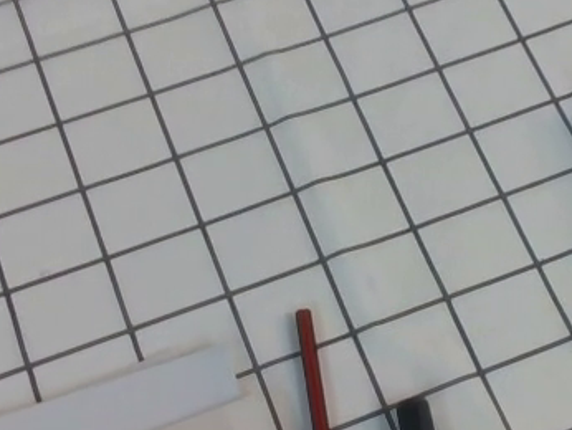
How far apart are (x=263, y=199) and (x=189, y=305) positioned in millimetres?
65

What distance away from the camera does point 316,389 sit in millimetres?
447

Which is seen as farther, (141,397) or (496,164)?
(496,164)

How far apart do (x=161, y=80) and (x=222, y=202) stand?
77 mm

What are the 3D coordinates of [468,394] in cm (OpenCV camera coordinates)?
(8.3, 8.2, 44.7)

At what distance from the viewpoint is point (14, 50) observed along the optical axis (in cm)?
53.8

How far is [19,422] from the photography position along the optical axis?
0.451 metres

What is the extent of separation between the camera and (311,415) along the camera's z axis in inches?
17.50

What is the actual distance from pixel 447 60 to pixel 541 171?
0.078m

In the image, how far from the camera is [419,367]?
0.454 metres

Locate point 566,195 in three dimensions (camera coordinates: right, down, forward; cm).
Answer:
(13.8, -1.0, 48.7)

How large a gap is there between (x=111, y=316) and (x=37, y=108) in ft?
0.397

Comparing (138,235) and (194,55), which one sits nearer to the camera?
(138,235)

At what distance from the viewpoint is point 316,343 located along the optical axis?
46.1cm

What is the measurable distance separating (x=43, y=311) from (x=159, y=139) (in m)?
0.103

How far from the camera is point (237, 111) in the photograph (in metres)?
0.516

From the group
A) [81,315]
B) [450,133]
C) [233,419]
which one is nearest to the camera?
[233,419]

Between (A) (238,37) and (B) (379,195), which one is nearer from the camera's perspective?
(B) (379,195)

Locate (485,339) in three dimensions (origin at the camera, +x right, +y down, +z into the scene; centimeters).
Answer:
(9.3, 5.8, 45.8)

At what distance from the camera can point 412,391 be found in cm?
44.9

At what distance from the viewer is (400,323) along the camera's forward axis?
0.464 m

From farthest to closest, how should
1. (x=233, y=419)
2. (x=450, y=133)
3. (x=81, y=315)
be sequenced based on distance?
(x=450, y=133)
(x=81, y=315)
(x=233, y=419)

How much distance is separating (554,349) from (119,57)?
0.874 ft
